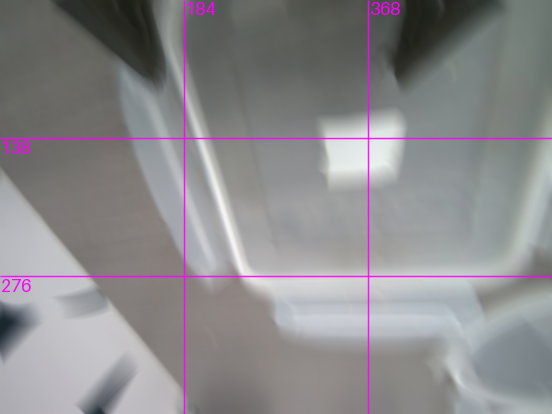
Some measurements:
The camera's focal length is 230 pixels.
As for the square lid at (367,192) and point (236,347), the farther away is point (236,347).
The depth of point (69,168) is 0.156 m.
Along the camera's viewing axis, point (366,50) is 0.105 m out.
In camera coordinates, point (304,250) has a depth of 0.163 m.
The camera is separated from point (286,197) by 0.145 m.
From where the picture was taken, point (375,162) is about 0.129 m away.
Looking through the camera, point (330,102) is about 0.116 m away.
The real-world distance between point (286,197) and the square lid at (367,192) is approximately 0.047 m.
